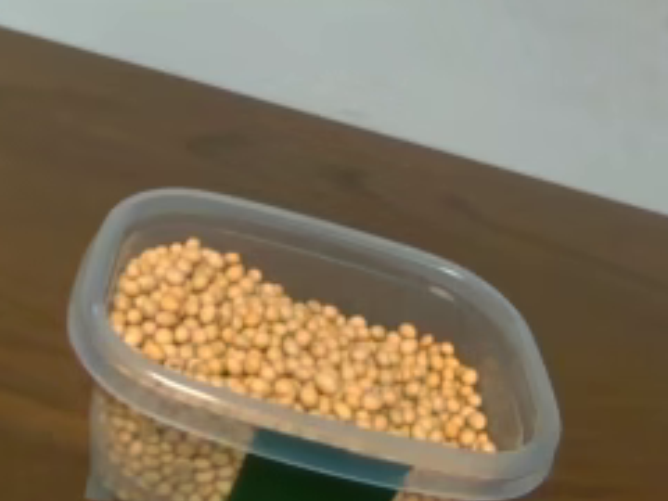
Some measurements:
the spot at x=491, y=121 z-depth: 25.4 inches
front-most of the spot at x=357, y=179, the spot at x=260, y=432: the spot at x=260, y=432
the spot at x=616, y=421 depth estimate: 17.2 inches
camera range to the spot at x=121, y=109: 21.1 inches
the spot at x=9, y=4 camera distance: 22.5 inches
